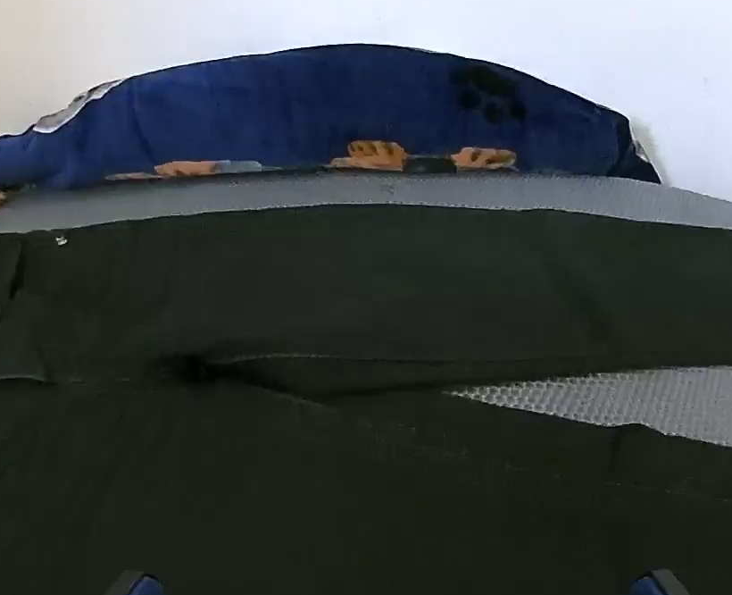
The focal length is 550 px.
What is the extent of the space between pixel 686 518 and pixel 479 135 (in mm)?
376

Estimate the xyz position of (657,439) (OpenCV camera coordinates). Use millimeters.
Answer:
(151, 68, 249)

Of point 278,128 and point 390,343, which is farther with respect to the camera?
point 278,128

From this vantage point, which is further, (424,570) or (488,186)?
(488,186)

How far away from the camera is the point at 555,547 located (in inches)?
8.11

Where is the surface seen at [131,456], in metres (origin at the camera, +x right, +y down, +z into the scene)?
(-0.120, 0.075, 0.252)

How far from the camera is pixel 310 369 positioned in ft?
0.94

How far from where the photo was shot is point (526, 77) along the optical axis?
19.88 inches

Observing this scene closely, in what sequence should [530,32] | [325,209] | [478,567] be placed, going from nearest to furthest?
[478,567] < [325,209] < [530,32]

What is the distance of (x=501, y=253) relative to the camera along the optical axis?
393 mm

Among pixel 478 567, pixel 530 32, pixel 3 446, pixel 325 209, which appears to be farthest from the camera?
pixel 530 32

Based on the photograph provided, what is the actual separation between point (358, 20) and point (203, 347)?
401mm

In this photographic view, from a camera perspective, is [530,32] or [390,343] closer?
[390,343]

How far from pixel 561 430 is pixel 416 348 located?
0.09 meters

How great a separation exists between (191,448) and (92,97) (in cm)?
43.4

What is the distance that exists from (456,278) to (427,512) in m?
0.18

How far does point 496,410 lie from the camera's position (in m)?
0.27

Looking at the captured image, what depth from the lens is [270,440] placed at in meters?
0.26

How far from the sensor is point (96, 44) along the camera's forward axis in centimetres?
55.1

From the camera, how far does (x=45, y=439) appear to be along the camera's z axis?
0.852ft

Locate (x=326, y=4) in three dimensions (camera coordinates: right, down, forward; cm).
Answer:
(-4.5, -31.1, 52.0)

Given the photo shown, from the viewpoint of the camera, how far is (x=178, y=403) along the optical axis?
0.915 feet

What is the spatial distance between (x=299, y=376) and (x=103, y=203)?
0.36 m
